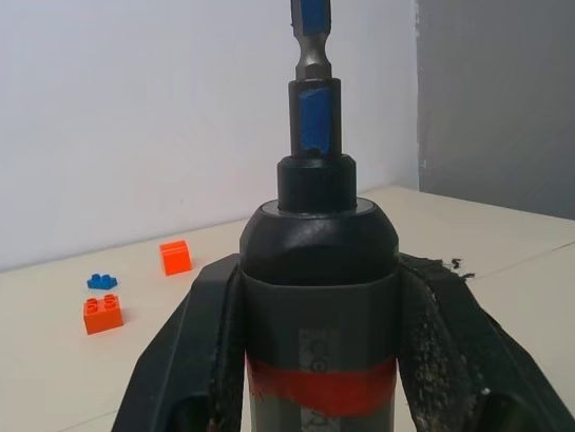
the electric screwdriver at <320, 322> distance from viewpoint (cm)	7.7
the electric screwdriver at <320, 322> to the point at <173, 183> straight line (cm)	60.0
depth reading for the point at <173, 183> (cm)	64.4
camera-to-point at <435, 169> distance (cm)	81.6
